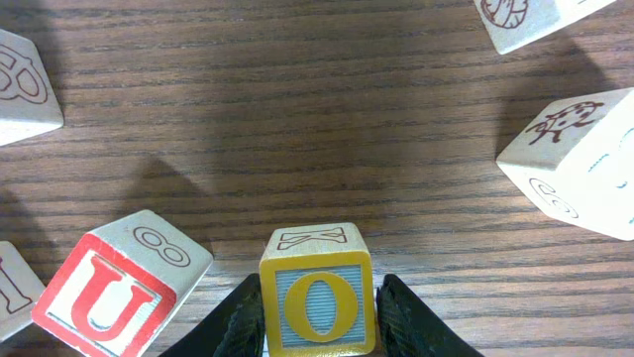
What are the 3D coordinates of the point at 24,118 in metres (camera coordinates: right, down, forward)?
(-0.086, -0.018, 0.093)

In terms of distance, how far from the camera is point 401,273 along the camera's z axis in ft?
0.379

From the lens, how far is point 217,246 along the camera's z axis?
11.4 cm

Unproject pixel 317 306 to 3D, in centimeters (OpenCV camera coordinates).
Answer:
(-0.1, 3.4, 8.5)

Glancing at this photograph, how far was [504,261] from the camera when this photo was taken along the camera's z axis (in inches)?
4.56

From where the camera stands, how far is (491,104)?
0.110 m

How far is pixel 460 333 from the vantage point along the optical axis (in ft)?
0.389

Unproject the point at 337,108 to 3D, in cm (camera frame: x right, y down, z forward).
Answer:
(0.6, -2.4, 10.9)

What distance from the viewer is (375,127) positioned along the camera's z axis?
11.0cm

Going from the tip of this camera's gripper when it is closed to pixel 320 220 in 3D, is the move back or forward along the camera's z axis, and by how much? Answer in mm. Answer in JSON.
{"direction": "forward", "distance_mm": 18}

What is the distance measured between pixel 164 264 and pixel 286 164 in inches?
1.90

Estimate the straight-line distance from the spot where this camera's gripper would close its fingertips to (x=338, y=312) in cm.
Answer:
1.2

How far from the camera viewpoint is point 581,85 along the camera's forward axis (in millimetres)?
109

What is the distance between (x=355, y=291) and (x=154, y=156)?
8.0 cm

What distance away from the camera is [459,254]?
115 millimetres

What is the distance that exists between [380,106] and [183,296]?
0.085 m

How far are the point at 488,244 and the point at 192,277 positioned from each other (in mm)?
101

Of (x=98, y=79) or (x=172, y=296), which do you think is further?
(x=98, y=79)

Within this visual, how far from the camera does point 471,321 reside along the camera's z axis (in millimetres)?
118

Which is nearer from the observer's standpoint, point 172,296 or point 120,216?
point 172,296

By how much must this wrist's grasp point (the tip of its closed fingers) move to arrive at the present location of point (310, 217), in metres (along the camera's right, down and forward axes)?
(-0.002, -0.020, 0.018)

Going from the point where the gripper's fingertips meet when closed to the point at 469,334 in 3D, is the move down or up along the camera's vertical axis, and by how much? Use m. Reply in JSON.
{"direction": "down", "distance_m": 0.024}

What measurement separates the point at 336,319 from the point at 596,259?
10.2 cm

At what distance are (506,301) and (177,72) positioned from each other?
0.465ft

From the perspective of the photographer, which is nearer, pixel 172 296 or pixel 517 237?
pixel 172 296
